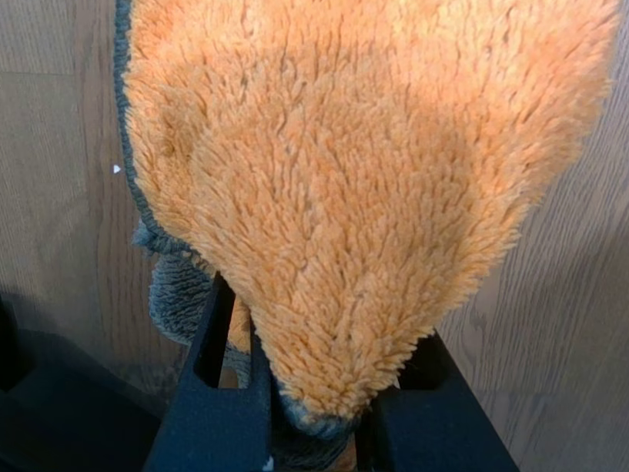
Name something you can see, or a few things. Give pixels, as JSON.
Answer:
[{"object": "cloth", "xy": [354, 173]}]

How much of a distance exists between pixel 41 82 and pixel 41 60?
1.9 centimetres

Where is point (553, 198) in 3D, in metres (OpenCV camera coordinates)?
(0.200, -0.031, 0.441)

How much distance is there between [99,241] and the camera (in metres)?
0.467

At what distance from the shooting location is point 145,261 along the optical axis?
47.4 centimetres

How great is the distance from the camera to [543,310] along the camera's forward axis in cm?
48.7

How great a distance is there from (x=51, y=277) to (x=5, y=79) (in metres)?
0.195

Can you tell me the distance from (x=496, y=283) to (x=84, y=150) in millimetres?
398

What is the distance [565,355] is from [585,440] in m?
0.124

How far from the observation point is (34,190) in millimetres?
447

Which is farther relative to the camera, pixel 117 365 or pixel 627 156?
pixel 117 365

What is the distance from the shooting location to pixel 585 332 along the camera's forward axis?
500 mm

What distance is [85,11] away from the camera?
387 mm

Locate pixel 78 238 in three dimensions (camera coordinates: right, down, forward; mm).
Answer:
(-234, 2, 466)

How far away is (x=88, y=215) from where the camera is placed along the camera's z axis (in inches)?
17.97

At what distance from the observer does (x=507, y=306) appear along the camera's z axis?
1.584 feet

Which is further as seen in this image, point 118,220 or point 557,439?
point 557,439
